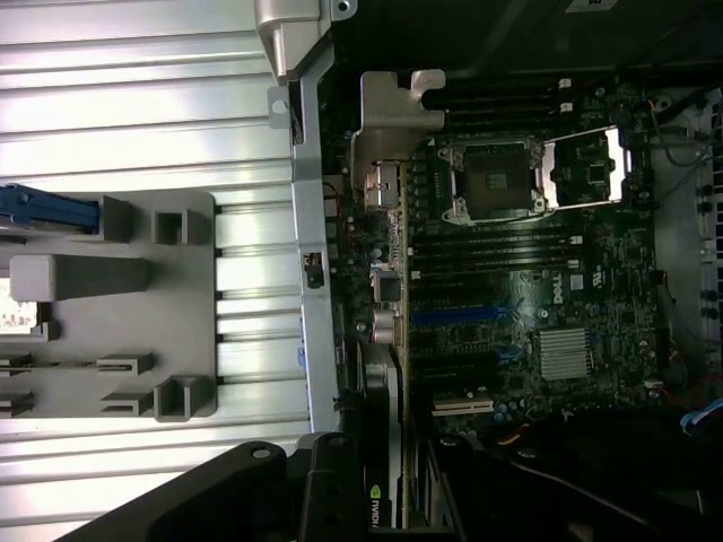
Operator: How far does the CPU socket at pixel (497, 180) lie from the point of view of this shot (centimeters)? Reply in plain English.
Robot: In this image, the depth of the CPU socket at pixel (497, 180) is roughly 39.2 cm.
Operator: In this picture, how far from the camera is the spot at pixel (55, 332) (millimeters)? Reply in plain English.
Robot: The camera sees the spot at pixel (55, 332) at a depth of 403 mm.
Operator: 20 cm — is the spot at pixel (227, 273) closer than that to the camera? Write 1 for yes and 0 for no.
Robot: 0
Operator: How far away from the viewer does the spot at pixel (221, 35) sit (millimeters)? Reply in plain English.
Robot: The spot at pixel (221, 35) has a depth from the camera of 402 mm.
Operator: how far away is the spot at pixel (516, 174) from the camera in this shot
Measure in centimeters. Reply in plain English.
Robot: In this image, the depth of the spot at pixel (516, 174) is roughly 39.2 cm.
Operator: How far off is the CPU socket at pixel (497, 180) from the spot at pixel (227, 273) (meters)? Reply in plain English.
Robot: The distance separating the spot at pixel (227, 273) and the CPU socket at pixel (497, 180) is roughly 0.258 m.
